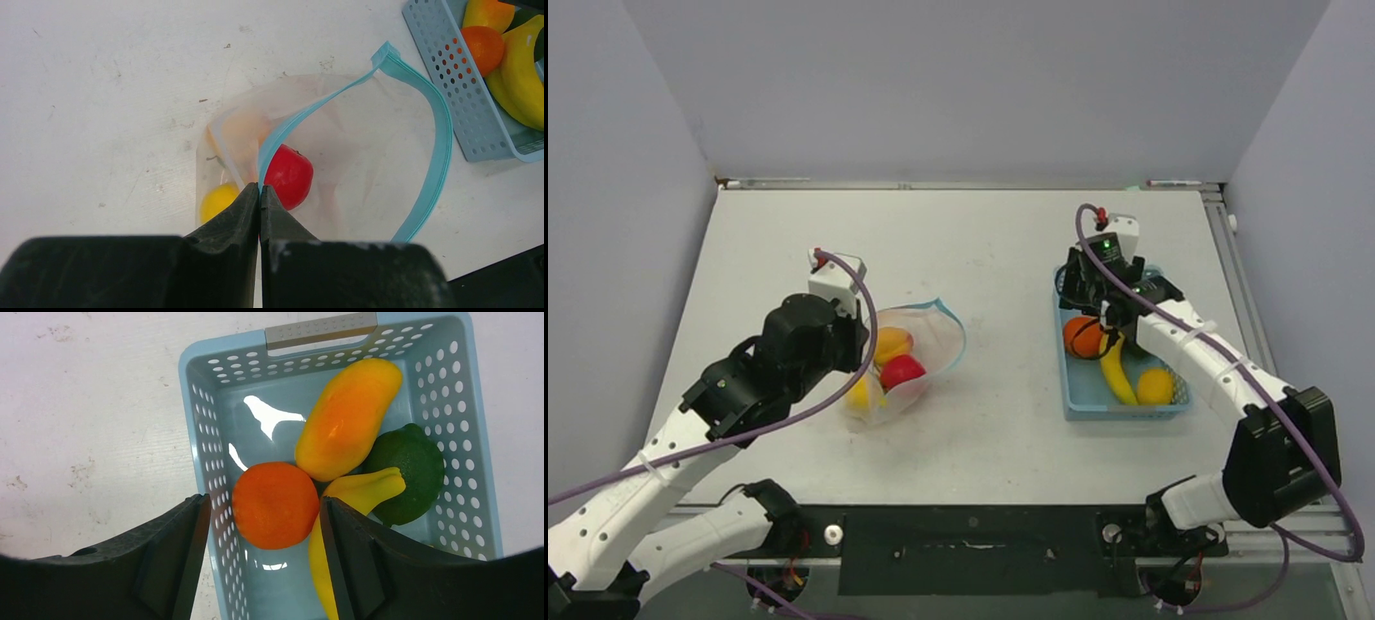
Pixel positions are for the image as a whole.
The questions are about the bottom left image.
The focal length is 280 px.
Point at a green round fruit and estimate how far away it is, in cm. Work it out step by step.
Location: (407, 473)
Endpoints: (392, 431), (418, 518)
Span in pixels = √((418 − 392)² + (518 − 431)²) = 91 px
Physical span ≈ 7.8 cm
Distance = focal length × physical span ÷ span in pixels = 280 × 7.8 ÷ 91 = 24.0 cm
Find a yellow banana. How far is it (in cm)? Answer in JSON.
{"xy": [359, 494], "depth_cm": 20.7}
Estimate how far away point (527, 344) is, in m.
0.273
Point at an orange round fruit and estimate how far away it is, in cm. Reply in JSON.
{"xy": [274, 505], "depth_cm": 21.2}
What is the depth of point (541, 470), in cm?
28.0
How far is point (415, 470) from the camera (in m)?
0.226
